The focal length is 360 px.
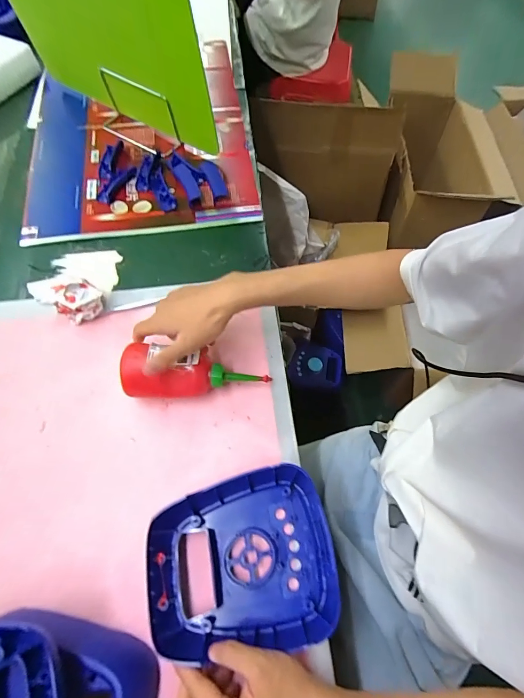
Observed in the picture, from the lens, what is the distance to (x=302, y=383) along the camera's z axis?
3.433 ft

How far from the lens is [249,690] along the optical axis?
28.2 centimetres

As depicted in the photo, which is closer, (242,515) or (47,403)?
(242,515)

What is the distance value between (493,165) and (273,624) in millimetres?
1638

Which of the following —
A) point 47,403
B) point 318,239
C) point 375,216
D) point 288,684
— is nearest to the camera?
point 288,684

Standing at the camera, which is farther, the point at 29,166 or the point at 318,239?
the point at 318,239

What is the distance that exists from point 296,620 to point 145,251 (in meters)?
0.540

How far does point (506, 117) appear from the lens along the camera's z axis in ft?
4.308

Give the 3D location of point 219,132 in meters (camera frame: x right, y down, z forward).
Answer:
(-0.067, -0.405, 0.737)

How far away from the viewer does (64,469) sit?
1.455 ft

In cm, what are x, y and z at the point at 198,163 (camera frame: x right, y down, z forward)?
(-9.9, -32.2, 68.8)

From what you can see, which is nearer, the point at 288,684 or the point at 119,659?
the point at 288,684

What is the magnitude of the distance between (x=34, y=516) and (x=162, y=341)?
0.235 metres

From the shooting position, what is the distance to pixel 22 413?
1.575 feet

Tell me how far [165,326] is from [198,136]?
0.423 m

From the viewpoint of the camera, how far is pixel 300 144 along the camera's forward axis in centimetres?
110.2

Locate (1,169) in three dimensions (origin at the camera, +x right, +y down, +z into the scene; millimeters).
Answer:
(-447, -309, 743)

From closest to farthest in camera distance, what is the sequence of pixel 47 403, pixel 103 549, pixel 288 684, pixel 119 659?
1. pixel 288 684
2. pixel 119 659
3. pixel 103 549
4. pixel 47 403

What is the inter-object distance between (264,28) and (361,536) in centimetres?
144.6

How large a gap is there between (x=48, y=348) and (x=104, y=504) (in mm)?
230

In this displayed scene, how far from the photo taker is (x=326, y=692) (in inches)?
11.06

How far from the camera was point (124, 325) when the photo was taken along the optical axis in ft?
1.735

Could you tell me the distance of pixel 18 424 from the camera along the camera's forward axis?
0.473m
